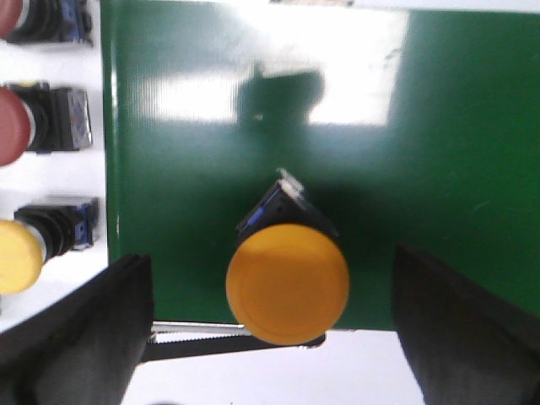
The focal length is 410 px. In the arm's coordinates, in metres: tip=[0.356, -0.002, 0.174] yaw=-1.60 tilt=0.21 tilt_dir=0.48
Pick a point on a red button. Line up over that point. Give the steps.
Red button: pixel (15, 128)
Spot straight below the gripper: (272, 289)
Error right in the picture ≈ -0.124 m
Error up in the picture ≈ 0.040 m
Picture right, in the arm's axes = (cos(yaw), sin(yaw)) = (cos(-1.60), sin(-1.60)) = (-0.029, -1.000)
Picture up, in the arm's axes = (-sin(yaw), cos(yaw)) = (1.000, -0.029)
Move = error right × picture right + error up × picture up = -0.124 × (-0.029, -1.000) + 0.040 × (1.000, -0.029) = (0.044, 0.123) m
Target = tip + move = (0.356, -0.002) + (0.044, 0.123) = (0.400, 0.121) m
Length of the move = √(0.044² + 0.123²) = 0.131 m
Lined up before moving (within 0.02 m)? 0.131 ≥ 0.02, so no
